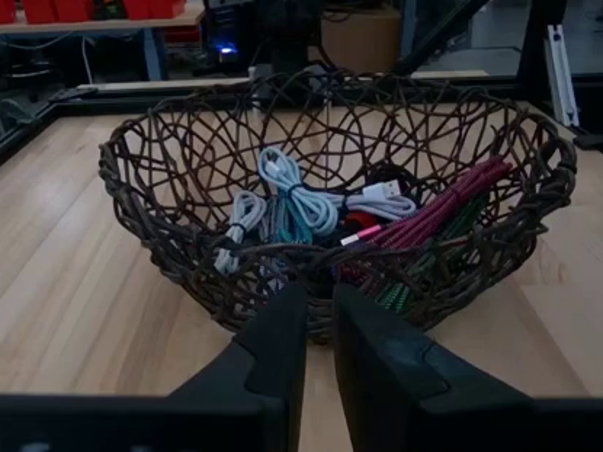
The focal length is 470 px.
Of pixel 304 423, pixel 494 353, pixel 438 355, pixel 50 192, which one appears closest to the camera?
pixel 438 355

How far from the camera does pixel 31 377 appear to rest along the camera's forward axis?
28.8cm

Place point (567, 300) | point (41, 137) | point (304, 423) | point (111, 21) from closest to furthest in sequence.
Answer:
point (304, 423) < point (567, 300) < point (41, 137) < point (111, 21)

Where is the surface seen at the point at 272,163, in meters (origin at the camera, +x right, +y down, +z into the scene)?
(-0.026, -0.055, 0.412)

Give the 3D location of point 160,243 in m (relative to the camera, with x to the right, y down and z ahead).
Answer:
(-0.078, 0.010, 0.256)

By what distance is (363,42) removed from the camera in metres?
2.271

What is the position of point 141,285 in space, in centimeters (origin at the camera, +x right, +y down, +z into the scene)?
(-12.5, 4.7, 36.3)

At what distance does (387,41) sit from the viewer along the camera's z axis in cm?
222.8

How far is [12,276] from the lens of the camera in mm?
375

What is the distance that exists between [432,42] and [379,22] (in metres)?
1.663

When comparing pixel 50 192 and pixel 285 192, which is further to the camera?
pixel 50 192

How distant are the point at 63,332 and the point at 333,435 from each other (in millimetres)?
200

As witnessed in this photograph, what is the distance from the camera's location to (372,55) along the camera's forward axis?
2.287 meters

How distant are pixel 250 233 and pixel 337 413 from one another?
0.174 metres

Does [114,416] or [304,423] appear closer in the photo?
[114,416]

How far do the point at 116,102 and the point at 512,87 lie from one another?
61.1cm

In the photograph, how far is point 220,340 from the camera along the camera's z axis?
31.3 cm

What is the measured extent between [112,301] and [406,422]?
0.324 meters

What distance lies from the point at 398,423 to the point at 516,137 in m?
0.339

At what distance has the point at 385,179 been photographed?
1.405ft

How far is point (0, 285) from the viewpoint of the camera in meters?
0.366

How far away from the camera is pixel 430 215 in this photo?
1.056 feet

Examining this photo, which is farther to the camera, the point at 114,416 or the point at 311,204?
the point at 311,204
